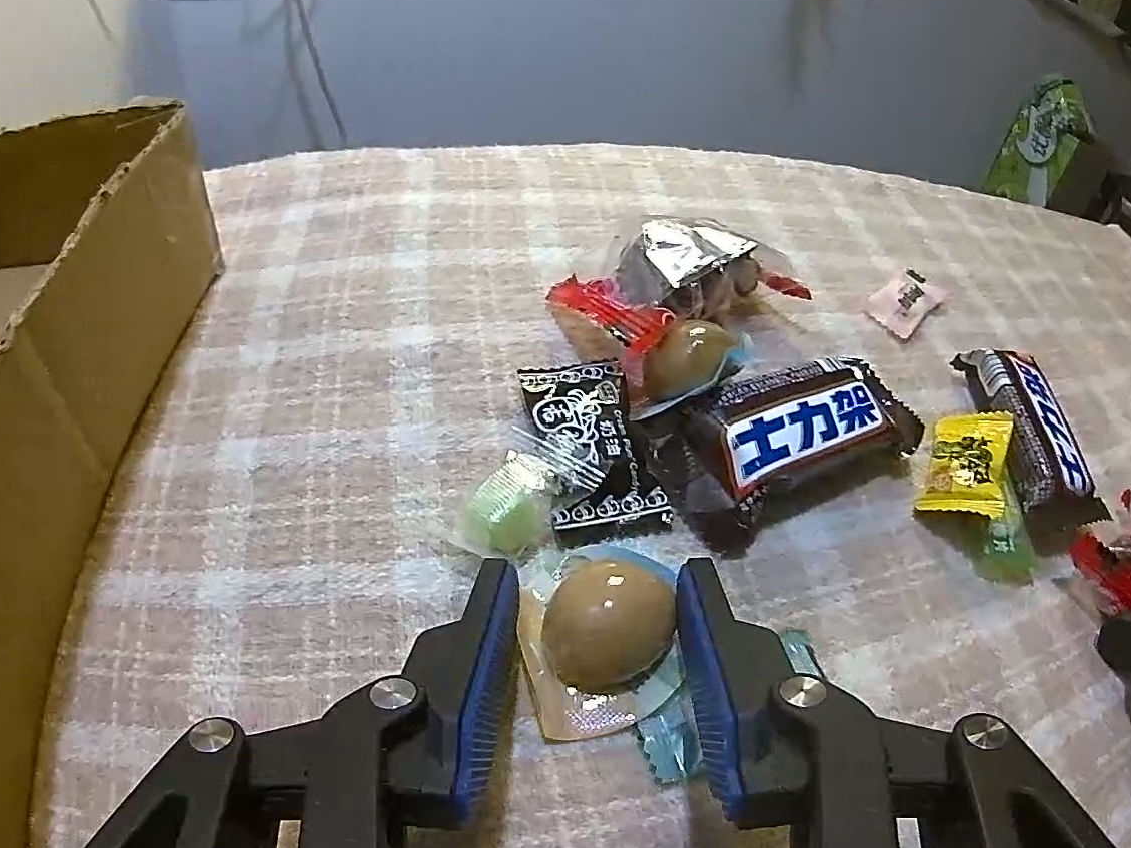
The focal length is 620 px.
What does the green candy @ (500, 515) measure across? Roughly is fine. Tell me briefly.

roughly 3 cm

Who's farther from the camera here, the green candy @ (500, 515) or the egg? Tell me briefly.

The green candy, by depth.

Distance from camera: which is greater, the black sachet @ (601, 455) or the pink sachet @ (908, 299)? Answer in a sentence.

The pink sachet is the more distant one.

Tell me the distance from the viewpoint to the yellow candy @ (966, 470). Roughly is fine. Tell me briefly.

Close to 16 cm.

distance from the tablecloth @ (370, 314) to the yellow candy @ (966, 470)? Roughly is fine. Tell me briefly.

Roughly 19 cm.

